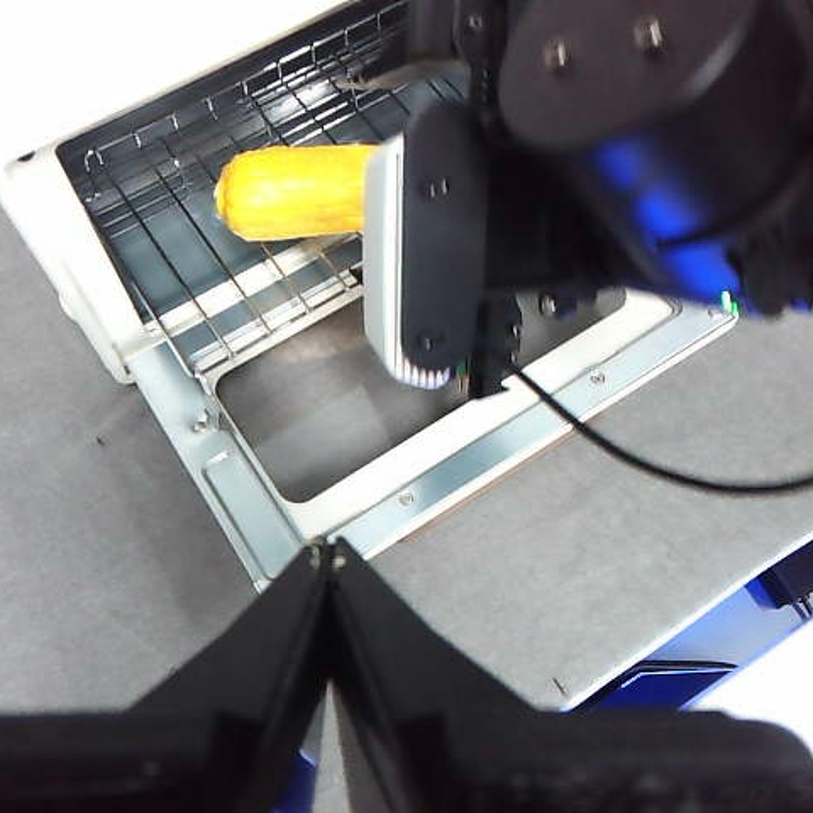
(1) Across and up/down, how far is the corn at pixel x=278, y=193 from where the TCP is pointing? No need to be exact.
Solution: 24 millimetres left, then 38 millimetres up
(2) how far is the corn at pixel x=278, y=193 in front of gripper along the direction its pointing
No need to be exact.
Solution: 272 millimetres
